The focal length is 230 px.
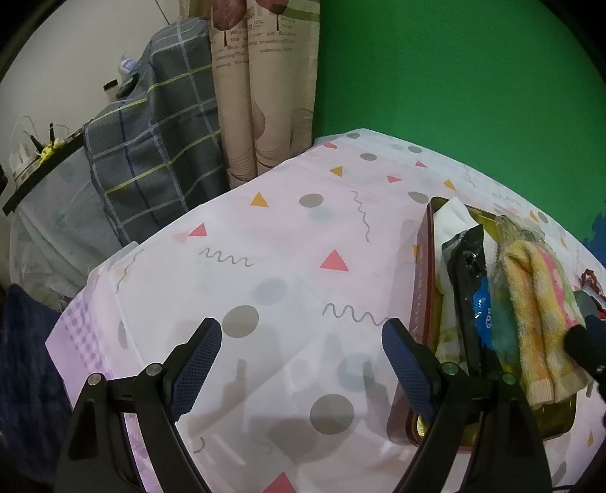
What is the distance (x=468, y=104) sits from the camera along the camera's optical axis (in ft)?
0.968

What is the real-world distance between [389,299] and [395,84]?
473mm

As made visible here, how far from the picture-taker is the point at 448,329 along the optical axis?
5.92 inches

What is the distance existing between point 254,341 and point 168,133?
1.883ft

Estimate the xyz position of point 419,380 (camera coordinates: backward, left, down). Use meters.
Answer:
(-0.070, -0.044, 0.045)

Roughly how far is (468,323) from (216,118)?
0.744 meters

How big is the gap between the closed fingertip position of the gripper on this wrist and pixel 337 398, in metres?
0.073

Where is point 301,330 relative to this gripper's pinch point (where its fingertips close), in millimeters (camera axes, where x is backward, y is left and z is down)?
(-53, 0, 25)

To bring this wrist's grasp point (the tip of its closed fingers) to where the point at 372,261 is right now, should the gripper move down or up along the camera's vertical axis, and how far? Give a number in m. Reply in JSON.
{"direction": "up", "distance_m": 0.030}

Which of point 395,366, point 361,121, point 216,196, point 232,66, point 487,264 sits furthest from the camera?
point 216,196

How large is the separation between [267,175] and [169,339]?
0.278 metres

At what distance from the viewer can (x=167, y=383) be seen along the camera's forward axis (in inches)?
2.43

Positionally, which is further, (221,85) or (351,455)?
(221,85)

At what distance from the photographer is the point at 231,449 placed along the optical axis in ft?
0.392

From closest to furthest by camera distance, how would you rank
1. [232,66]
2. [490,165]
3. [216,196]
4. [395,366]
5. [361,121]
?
[395,366] → [232,66] → [490,165] → [361,121] → [216,196]

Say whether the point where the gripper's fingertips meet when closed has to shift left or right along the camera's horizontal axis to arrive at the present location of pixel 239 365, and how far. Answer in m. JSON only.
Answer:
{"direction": "left", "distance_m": 0.048}

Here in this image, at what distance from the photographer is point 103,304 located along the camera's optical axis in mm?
202

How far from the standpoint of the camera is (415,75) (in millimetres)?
335

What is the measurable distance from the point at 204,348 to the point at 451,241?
20.4 centimetres

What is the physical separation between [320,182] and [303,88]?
293 mm

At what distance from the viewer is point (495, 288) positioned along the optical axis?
0.479 feet

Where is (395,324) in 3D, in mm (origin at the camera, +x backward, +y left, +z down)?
(-103, -46, 32)

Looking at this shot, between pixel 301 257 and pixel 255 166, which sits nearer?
pixel 301 257

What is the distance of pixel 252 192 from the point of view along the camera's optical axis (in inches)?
12.61

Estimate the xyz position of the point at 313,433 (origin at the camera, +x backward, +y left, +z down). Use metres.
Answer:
(-0.129, -0.009, 0.122)

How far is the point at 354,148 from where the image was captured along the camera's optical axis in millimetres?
412

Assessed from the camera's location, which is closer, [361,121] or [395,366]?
[395,366]
